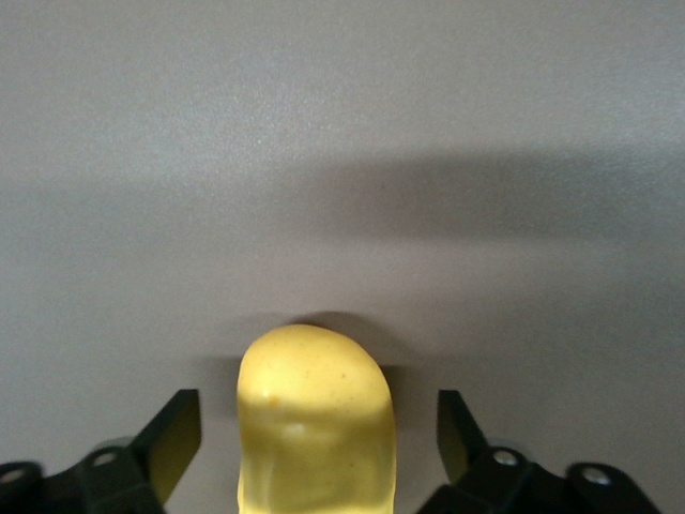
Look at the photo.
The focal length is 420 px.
Operator: In the robot's wrist image, does the tool tip move up or down to aim at the small oblong pale yellow potato?
Robot: up
Operator: Tell me the distance from the viewpoint to the small oblong pale yellow potato. In centimetres, please.
Robot: 13.6 centimeters
